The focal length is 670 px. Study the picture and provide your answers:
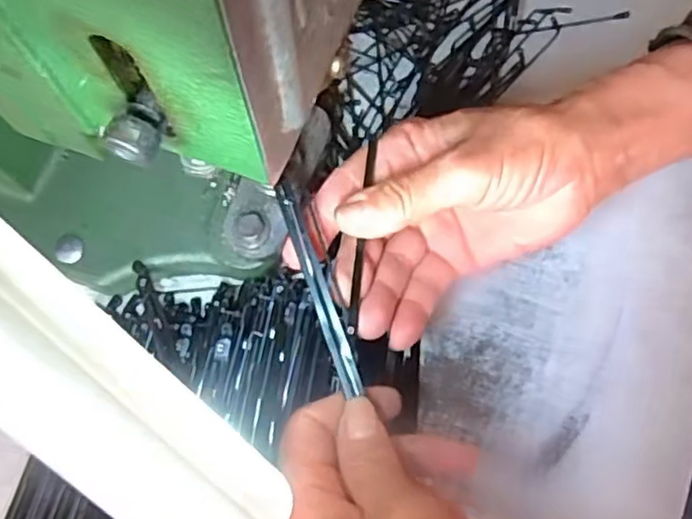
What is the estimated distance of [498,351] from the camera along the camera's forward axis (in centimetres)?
32.4

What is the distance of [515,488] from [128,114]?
0.240m

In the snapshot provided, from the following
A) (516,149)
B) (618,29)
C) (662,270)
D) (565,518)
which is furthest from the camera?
(618,29)

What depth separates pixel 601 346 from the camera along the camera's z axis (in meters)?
0.324

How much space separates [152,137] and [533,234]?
0.181 m

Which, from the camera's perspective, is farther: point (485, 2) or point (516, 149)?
point (485, 2)

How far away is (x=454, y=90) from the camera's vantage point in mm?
361

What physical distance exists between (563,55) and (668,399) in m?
0.187

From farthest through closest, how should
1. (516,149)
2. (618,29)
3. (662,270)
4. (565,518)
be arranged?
(618,29), (662,270), (565,518), (516,149)

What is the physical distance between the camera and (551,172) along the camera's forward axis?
0.268 metres

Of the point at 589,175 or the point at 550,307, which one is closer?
the point at 589,175

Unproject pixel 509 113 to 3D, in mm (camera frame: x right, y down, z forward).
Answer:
(66, -58, 268)

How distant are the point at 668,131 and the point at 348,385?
179 mm

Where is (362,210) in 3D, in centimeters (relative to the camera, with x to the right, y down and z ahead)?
(0.6, -2.0, 26.7)

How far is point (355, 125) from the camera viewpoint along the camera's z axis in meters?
0.353

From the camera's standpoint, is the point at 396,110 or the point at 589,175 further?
the point at 396,110

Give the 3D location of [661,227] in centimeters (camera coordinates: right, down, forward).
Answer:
(16.0, -1.6, 33.8)

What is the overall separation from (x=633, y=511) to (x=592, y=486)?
0.020m

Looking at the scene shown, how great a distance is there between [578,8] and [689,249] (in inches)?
5.77

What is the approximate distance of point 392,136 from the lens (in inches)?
11.54

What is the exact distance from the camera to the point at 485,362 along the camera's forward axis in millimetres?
323

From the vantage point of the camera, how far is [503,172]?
26.1cm

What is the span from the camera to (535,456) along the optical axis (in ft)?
1.013
